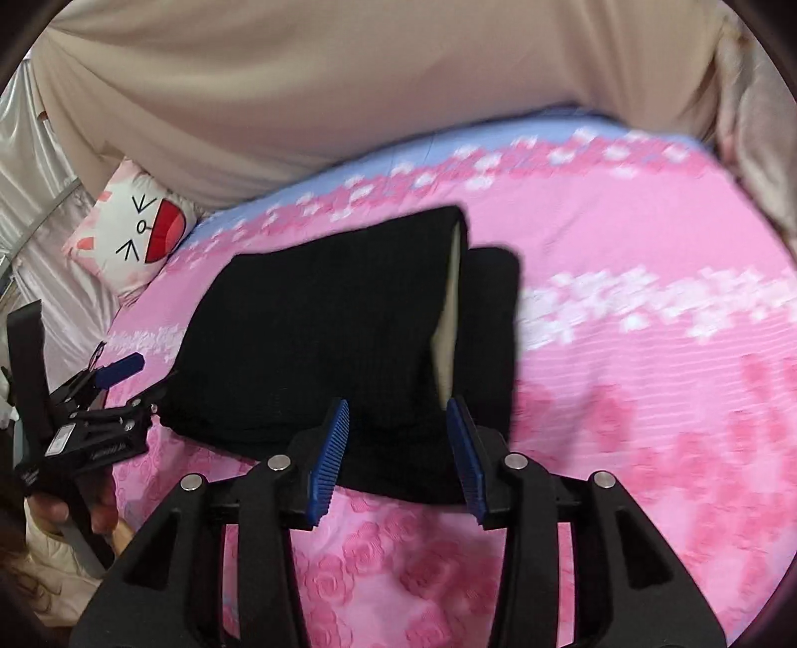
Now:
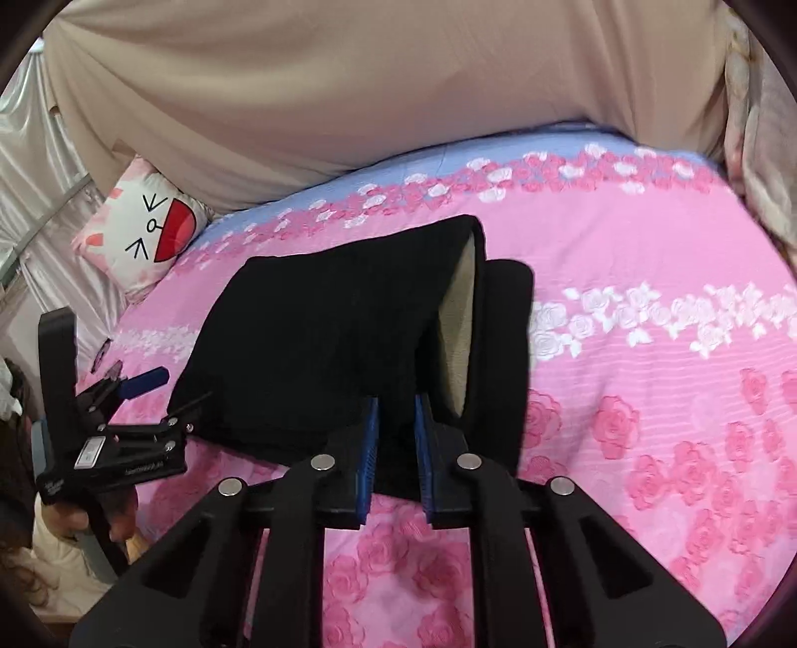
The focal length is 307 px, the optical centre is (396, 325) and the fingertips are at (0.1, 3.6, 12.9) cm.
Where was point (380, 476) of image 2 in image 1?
[362, 472]
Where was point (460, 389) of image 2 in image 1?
[444, 380]
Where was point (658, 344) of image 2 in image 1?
[654, 330]
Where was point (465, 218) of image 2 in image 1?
[450, 206]
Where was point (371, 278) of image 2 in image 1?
[349, 267]
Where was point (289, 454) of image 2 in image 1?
[271, 450]
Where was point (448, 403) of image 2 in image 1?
[432, 396]
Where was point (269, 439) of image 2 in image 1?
[253, 437]
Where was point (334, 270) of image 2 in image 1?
[313, 261]
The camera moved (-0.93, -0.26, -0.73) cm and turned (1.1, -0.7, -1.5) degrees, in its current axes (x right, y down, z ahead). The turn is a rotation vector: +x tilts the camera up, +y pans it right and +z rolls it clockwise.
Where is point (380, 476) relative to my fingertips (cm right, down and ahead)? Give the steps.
Match in image 1: (362, 472)
Lens distortion: too large to triangulate
Depth by eye ≈ 15.9 cm
Right of the camera ≈ -0.9 cm
Down from the camera ≈ 8.6 cm
Offset = (right, down, depth) - fingertips = (-0.9, 8.6, 15.9) - (0.1, 3.6, 12.9) = (-1.0, 5.0, 3.0) cm
Would closing now pinch that exact spot? no
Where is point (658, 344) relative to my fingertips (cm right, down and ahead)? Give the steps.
Match in image 1: (654, 330)
Lens distortion: too large to triangulate
Depth by eye ≈ 15.3 cm
Right of the camera ≈ 18.0 cm
Down from the camera ≈ 1.4 cm
Offset = (right, down, depth) - fingertips = (18.0, 1.4, 15.3) - (0.1, 3.6, 12.9) = (17.9, -2.2, 2.4) cm
Would closing now pinch that exact spot? no
